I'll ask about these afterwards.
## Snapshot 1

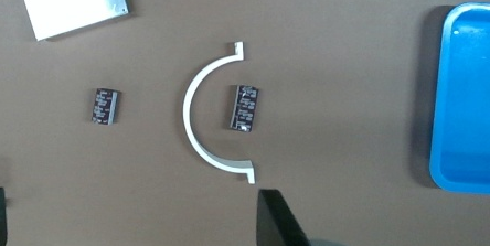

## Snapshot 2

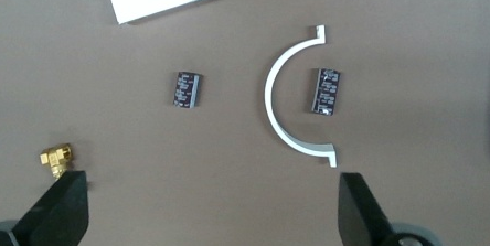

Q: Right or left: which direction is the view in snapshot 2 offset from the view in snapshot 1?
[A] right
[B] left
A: [B] left
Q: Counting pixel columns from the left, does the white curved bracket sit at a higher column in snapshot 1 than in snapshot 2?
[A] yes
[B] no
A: [B] no
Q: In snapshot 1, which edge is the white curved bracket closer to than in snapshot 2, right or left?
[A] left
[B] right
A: [A] left
